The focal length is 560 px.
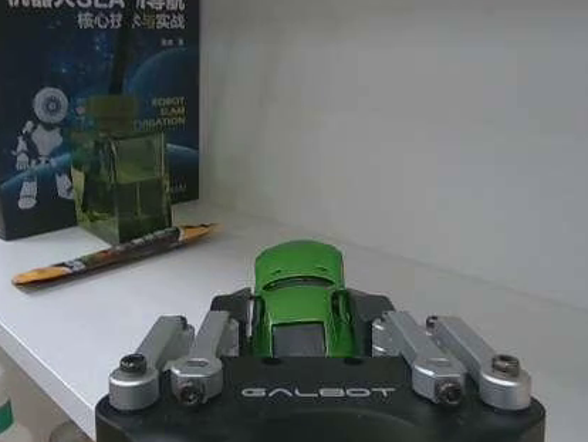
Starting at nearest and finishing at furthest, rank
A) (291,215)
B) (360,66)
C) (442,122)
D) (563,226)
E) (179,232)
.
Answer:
(563,226), (442,122), (360,66), (179,232), (291,215)

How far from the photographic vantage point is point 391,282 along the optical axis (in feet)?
1.20

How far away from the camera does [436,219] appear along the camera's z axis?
1.226ft

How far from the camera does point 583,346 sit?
29.0 cm

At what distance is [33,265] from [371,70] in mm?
278

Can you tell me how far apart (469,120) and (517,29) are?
0.06 meters

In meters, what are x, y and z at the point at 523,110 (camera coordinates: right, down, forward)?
(0.130, -0.063, 0.317)

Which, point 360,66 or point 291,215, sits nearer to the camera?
point 360,66

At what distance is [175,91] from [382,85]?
0.21m

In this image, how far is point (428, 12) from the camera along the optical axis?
0.34 meters

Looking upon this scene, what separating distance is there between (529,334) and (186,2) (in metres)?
0.38

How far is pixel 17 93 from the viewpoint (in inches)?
16.53

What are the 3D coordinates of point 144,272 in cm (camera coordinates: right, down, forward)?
(-10.3, 3.5, 38.3)

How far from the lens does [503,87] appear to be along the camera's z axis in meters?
0.32

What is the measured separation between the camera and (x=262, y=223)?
1.576 ft

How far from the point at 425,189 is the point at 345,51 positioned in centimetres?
11.3

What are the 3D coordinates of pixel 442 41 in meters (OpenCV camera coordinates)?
(0.092, -0.111, 0.340)

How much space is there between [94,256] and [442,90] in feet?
0.85

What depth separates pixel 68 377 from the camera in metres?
0.26

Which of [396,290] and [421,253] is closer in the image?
[396,290]

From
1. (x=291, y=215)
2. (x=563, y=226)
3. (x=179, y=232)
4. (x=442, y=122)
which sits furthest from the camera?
(x=291, y=215)

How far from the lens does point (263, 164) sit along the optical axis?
0.48m

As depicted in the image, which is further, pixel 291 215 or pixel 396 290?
pixel 291 215
